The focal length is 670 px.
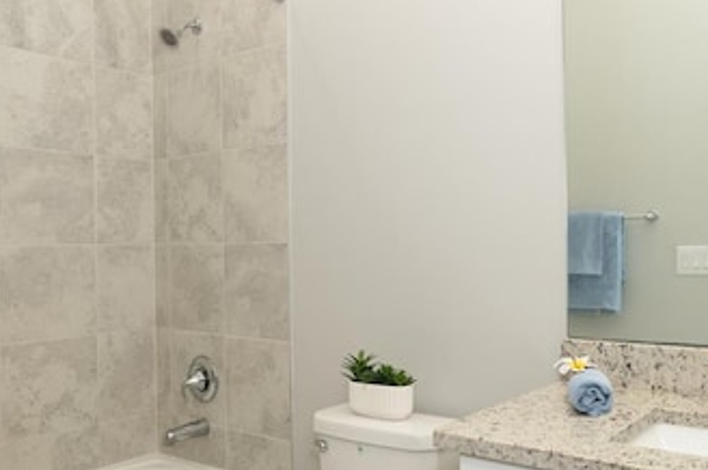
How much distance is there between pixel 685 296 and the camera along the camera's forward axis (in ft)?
4.57

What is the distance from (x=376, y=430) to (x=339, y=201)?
68cm

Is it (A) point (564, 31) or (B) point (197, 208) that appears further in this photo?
(B) point (197, 208)

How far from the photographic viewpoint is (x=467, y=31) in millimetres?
1723

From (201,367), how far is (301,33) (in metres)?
1.17

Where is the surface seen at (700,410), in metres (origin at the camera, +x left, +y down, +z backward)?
(-0.67, 0.34, -1.24)

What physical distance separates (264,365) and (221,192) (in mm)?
600

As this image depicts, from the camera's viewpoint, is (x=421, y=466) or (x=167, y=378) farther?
(x=167, y=378)

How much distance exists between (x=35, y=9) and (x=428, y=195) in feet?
4.78

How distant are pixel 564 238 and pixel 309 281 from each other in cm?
83

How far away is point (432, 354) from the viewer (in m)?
1.80

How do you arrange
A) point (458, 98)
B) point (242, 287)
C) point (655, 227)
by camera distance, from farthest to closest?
point (242, 287) → point (458, 98) → point (655, 227)

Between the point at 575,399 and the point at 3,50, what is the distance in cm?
201

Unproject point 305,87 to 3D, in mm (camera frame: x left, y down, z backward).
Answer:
(140, -449, -2086)

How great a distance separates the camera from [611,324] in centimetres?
148

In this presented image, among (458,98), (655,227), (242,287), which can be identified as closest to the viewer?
(655,227)

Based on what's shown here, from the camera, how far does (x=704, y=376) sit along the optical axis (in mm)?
1340

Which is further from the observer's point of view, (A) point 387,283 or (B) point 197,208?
(B) point 197,208

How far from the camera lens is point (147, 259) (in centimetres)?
257

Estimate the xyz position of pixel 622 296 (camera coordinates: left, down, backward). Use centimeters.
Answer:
(-61, 14, -147)

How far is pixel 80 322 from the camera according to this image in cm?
238

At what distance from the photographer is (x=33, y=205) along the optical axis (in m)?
2.29

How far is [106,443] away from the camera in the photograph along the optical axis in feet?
7.99
